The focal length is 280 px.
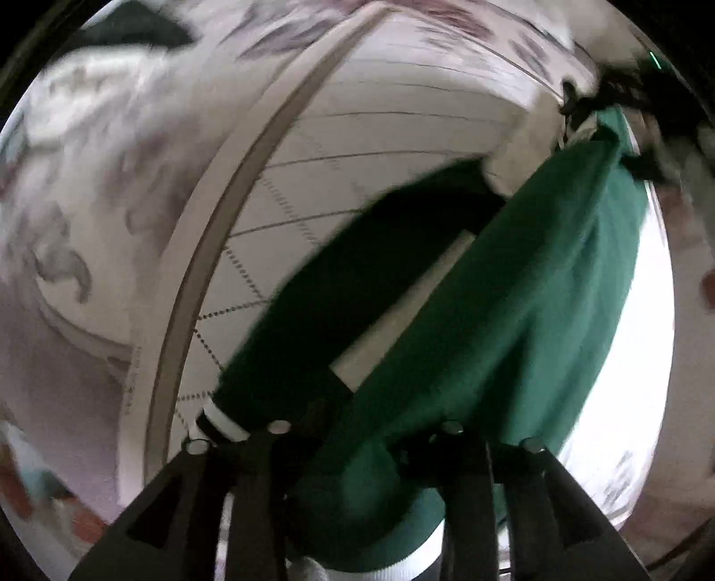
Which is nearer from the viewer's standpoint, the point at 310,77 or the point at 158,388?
the point at 158,388

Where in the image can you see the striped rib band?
(218, 420)

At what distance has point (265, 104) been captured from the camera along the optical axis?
0.159 m

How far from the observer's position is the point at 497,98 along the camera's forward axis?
0.203 meters

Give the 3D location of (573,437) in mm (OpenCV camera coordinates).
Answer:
(192, 121, 166)

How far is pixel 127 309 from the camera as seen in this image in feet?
0.413

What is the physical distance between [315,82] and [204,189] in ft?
0.424

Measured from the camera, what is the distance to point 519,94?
0.214m

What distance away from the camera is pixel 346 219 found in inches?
6.10

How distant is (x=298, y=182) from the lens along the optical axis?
154 millimetres

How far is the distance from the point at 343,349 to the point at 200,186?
13.8 centimetres

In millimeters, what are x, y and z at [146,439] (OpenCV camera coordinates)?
(-134, 86, 116)

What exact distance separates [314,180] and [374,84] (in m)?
0.120

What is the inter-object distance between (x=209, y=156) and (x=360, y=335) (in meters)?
0.157

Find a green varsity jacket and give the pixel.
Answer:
(513, 312)

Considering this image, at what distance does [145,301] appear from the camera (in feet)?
0.424

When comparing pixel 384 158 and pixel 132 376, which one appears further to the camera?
pixel 384 158

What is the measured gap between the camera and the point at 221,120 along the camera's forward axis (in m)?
0.153
